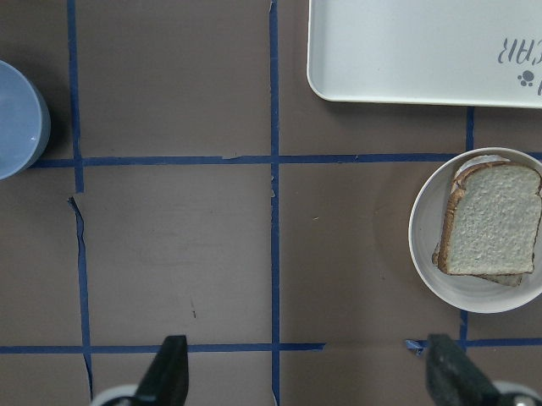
Rotate the picture 90 degrees anticlockwise: which edge, top or bottom, is the plate located at (471, 293) now closer to?
Answer: top
Scanning the photo from its right edge to its left, does the centre come before or after the plate located at (471, 293)?
Answer: after
